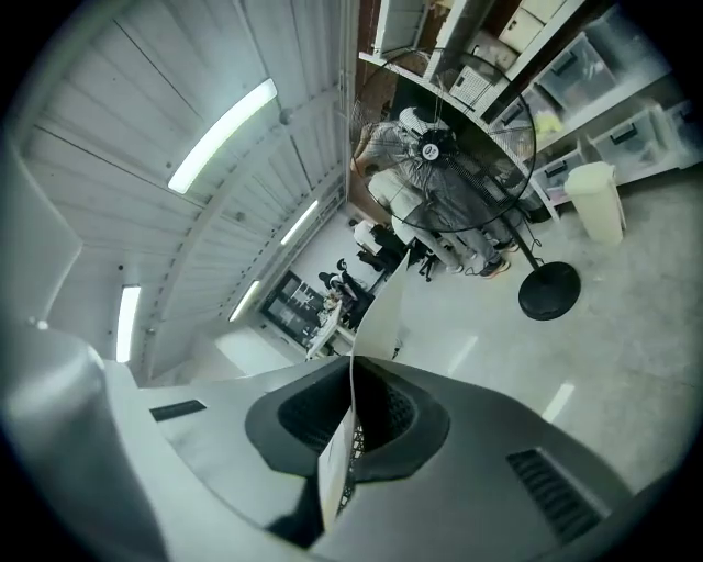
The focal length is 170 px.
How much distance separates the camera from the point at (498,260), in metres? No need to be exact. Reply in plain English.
The camera is separated from the point at (498,260) by 1.24 metres.
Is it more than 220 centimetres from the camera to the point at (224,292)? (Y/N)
Y
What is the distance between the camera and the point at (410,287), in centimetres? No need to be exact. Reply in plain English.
The point at (410,287) lies at roughly 295 centimetres from the camera.
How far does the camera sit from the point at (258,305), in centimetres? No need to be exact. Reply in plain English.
Relative to the camera, the point at (258,305) sits at a depth of 505 centimetres.
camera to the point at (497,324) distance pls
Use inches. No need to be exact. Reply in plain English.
From the viewpoint of this photo, the point at (497,324) is 38 inches away.
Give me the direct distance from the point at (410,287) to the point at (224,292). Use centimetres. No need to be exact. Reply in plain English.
Going straight from the point at (410,287) to the point at (224,292) covers 402 centimetres.
